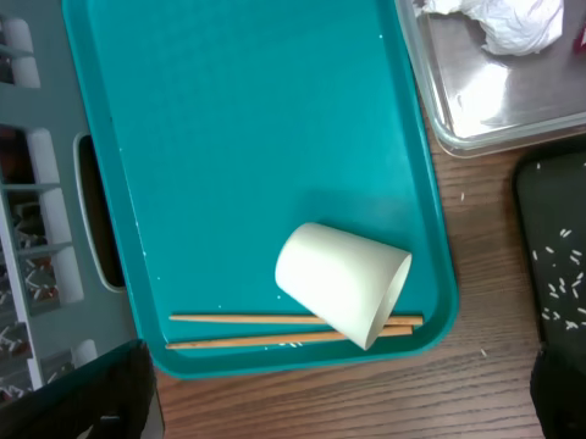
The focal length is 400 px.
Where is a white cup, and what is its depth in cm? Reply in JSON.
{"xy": [342, 272], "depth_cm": 26.8}
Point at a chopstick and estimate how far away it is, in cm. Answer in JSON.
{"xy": [391, 331], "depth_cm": 32.3}
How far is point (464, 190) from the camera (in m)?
0.31
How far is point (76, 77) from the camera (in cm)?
37.7
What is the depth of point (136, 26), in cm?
37.1
